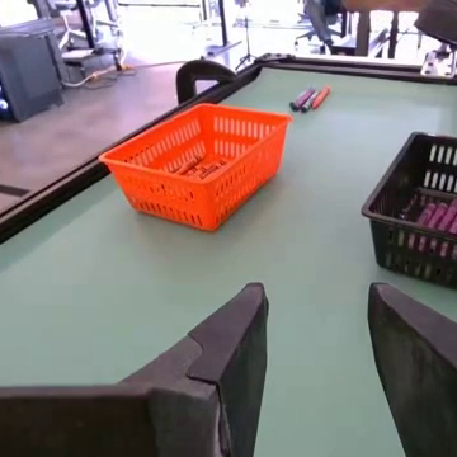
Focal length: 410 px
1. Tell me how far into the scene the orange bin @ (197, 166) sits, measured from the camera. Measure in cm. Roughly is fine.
It's roughly 46 centimeters from the lens.
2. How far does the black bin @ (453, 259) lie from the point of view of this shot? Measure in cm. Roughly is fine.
The black bin @ (453, 259) sits about 28 centimeters away.
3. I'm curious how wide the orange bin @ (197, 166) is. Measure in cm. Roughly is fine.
I'd say 17 centimeters.
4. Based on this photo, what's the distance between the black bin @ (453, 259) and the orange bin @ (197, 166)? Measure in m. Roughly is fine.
My estimate is 0.29 meters.
